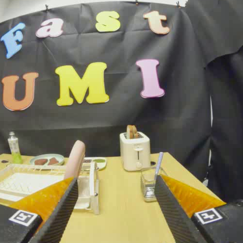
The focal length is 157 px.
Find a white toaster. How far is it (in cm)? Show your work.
Pixel: (134, 152)
Edges: (120, 152), (149, 150)
Size in the image = √((149 − 120)² + (152 − 150)²) = 29 px
Physical size ≈ 13.0 cm
Depth = focal length × physical size / size in the image = 157 × 13.0 / 29 = 70.4 cm
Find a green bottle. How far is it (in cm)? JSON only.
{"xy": [14, 147], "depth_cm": 72.5}
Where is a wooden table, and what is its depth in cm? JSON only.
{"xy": [117, 229], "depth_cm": 28.4}
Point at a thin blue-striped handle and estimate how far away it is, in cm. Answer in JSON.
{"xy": [159, 163], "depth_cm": 51.3}
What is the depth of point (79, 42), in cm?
99.1
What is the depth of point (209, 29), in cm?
75.2
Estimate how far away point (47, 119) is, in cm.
98.7
